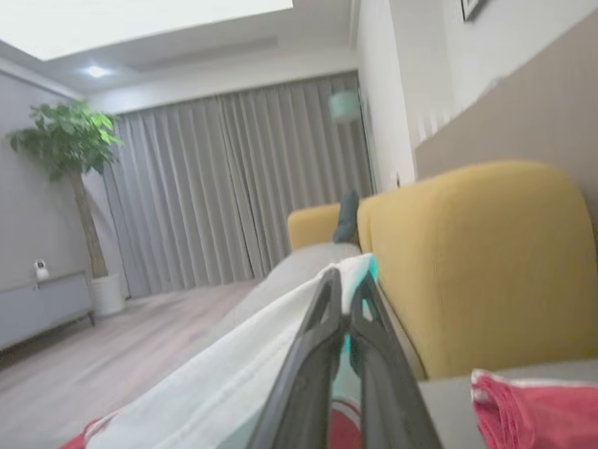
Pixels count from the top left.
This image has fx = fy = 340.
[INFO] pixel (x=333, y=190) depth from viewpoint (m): 3.95
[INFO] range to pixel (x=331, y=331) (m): 0.08
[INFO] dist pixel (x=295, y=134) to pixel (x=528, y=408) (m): 3.89
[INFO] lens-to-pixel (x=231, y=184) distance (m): 4.07
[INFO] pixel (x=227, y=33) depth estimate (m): 3.43
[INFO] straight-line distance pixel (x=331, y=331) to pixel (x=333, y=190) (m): 3.91
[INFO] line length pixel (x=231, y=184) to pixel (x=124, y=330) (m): 1.94
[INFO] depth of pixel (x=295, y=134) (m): 3.96
